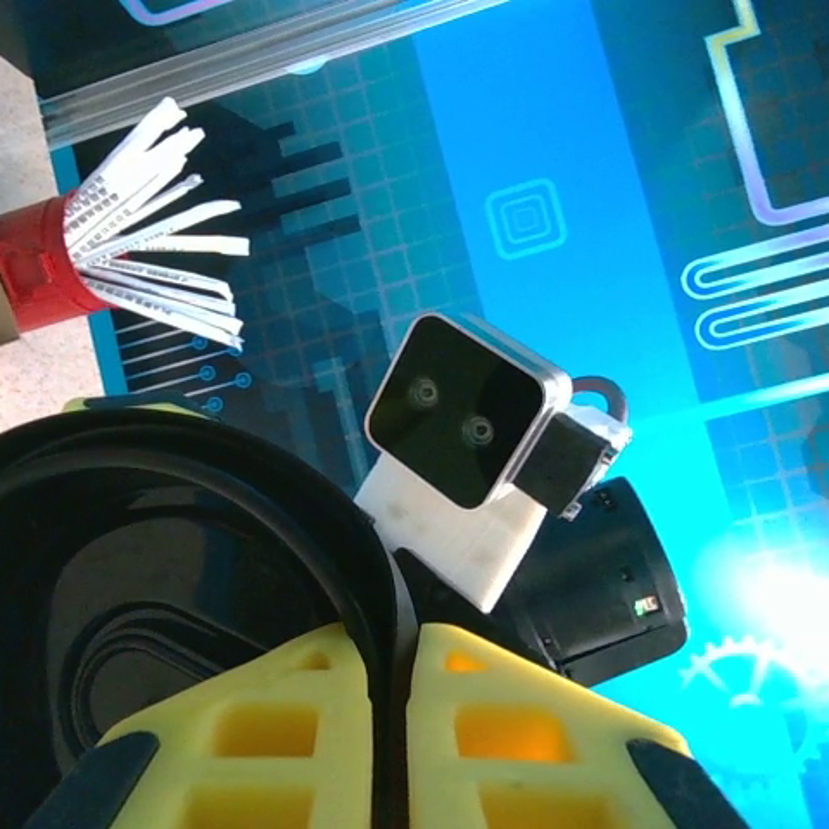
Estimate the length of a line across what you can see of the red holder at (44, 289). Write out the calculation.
Physical size ~ 8.5 cm
Opposite edges: (23, 208), (64, 320)
Apparent size = sqrt((64 - 23)**2 + (320 - 208)**2) = 119 px
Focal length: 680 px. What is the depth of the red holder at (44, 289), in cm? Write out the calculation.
Depth = focal length * physical size / apparent size = 680 * 8.5 / 119 = 48.6 cm
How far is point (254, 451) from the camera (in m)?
0.09
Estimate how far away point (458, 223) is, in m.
0.73
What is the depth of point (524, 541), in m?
0.18
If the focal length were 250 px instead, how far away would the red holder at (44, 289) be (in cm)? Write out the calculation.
Depth = focal length * physical size / apparent size = 250 * 8.5 / 119 = 17.9 cm
